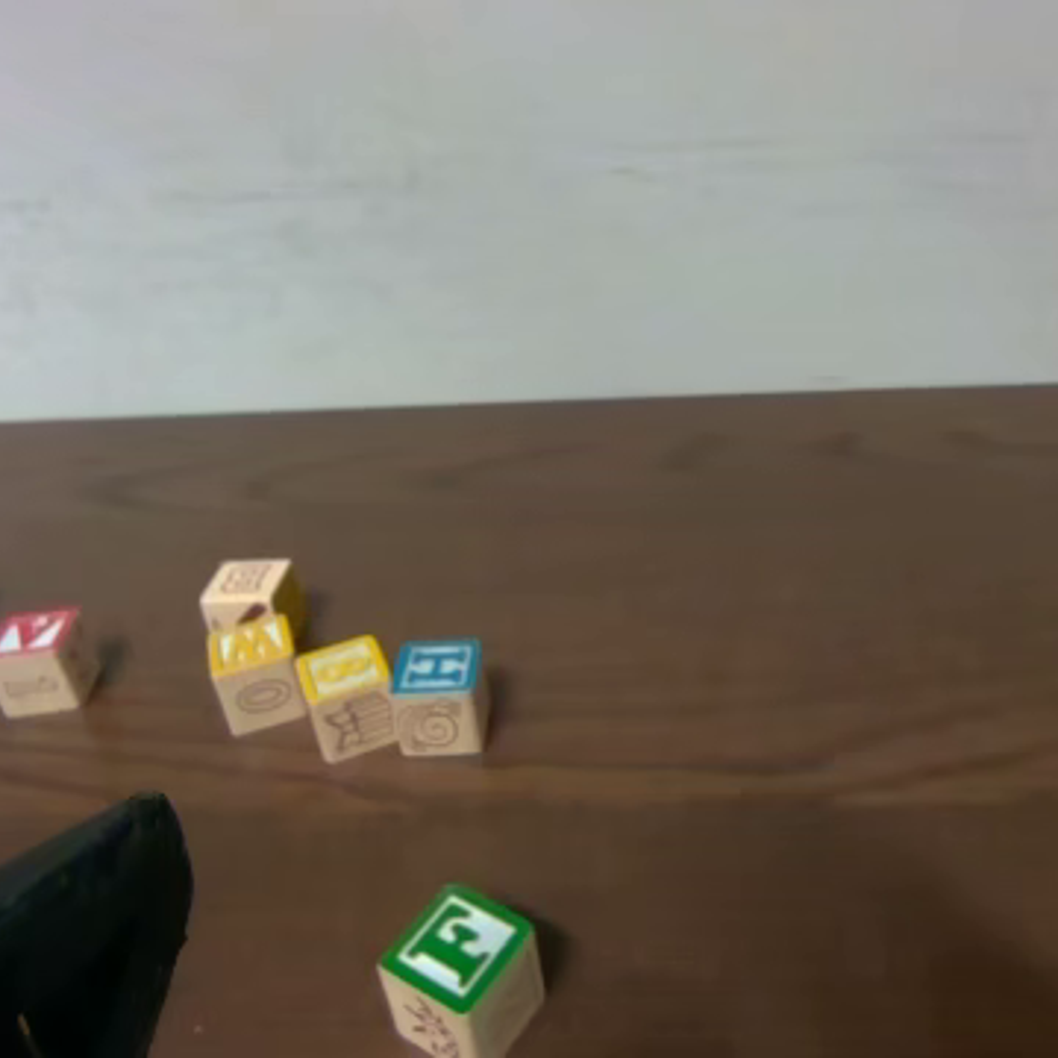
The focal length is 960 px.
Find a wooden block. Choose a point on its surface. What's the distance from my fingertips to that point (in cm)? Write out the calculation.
Where the fingertips would meet: pixel (635, 875), depth ≈ 9.5 cm
Wooden block: pixel (342, 671), depth ≈ 34.2 cm
Ahead = object depth - fingertip depth = 34.2 - 9.5 = 24.7 cm
Right of the fingertips ≈ -10.6 cm
Down from the fingertips ≈ 1.7 cm
Distance = sqrt(ahead^2 + right^2 + down^2) = sqrt(24.7^2 + (-10.6)^2 + 1.7^2) = 26.9 cm
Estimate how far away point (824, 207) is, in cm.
54.2
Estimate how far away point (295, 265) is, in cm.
57.1
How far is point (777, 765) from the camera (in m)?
0.332
